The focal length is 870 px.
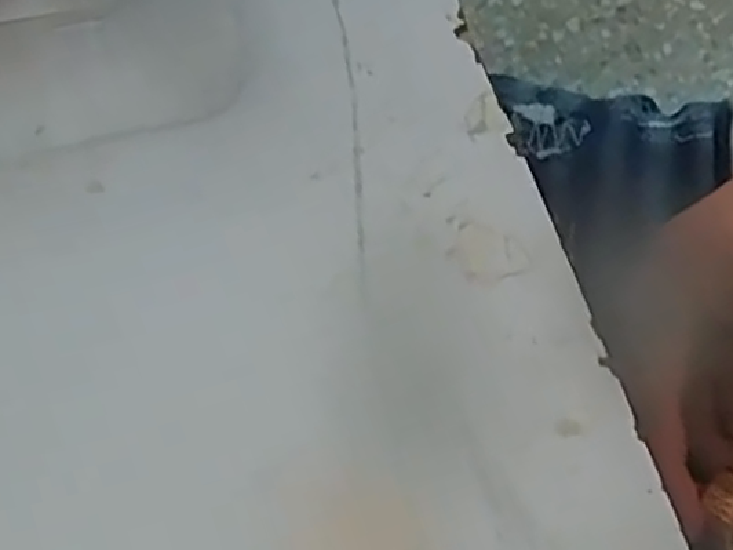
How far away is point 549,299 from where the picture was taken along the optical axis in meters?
0.201

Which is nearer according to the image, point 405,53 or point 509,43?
point 405,53

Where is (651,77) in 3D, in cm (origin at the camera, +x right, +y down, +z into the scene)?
(35.7, -24.9, 112.1)

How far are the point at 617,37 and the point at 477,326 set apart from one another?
40.90 inches

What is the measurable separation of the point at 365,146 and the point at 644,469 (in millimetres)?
99

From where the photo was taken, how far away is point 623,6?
1161 mm

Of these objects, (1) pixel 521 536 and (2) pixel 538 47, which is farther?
(2) pixel 538 47

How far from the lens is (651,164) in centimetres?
37.7

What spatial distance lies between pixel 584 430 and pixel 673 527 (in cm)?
2.5

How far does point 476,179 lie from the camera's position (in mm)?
215

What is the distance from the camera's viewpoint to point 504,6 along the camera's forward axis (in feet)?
3.808

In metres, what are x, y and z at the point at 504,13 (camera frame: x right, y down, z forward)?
(0.180, -0.345, 1.154)

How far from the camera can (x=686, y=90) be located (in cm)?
111.5

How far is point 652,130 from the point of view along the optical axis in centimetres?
39.8

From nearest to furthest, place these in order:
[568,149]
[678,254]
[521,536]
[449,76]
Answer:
1. [521,536]
2. [449,76]
3. [678,254]
4. [568,149]

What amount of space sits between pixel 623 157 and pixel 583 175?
0.022 metres

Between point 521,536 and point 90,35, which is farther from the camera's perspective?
point 90,35

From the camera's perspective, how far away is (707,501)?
27.8 cm

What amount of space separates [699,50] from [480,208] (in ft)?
3.430

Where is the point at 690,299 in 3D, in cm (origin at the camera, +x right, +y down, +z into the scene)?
(10.4, 0.8, 28.7)

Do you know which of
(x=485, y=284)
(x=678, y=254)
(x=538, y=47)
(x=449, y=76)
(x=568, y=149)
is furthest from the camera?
(x=538, y=47)

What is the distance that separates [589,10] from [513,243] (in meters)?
1.044

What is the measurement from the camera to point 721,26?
115.3 centimetres
